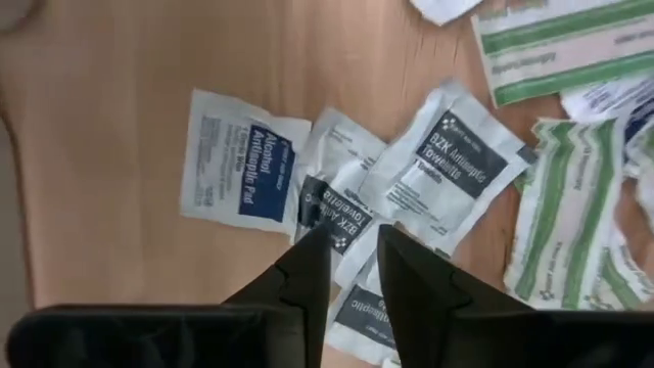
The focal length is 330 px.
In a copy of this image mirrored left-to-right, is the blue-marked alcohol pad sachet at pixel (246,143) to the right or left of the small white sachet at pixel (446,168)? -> right
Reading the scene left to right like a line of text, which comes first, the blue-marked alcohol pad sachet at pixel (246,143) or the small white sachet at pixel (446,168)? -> the blue-marked alcohol pad sachet
